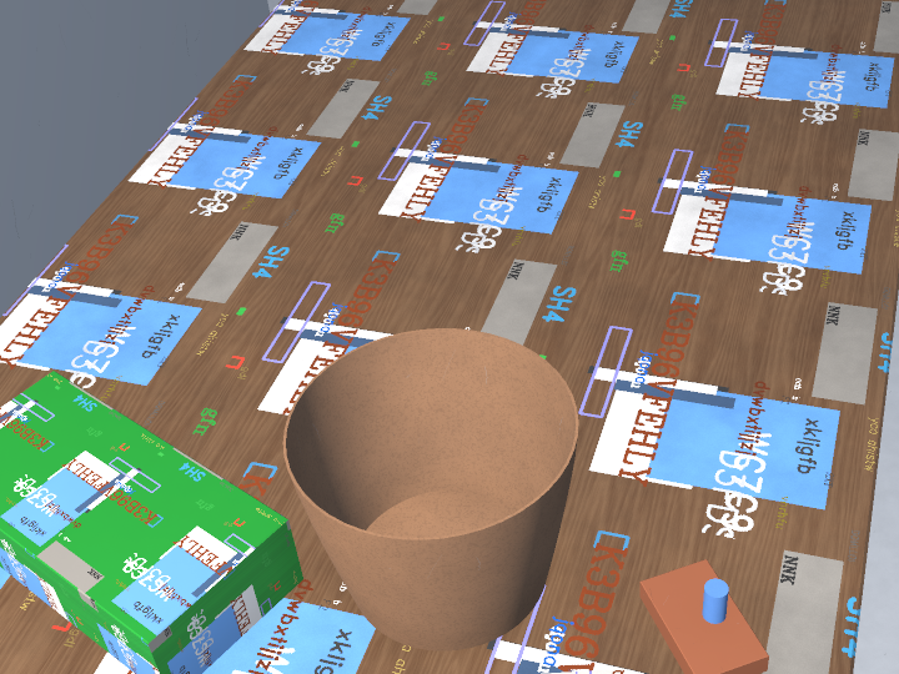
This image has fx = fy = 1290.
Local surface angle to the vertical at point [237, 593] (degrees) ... 0°
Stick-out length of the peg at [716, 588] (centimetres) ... 2.4 cm
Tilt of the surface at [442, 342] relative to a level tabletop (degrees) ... 84°
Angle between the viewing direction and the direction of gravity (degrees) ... 49°
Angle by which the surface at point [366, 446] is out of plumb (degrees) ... 10°
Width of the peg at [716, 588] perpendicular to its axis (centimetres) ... 1.4 cm
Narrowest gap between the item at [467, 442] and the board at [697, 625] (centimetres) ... 5.4 cm
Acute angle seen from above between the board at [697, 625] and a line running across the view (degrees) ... 71°
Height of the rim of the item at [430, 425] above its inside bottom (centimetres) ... 12.2 cm
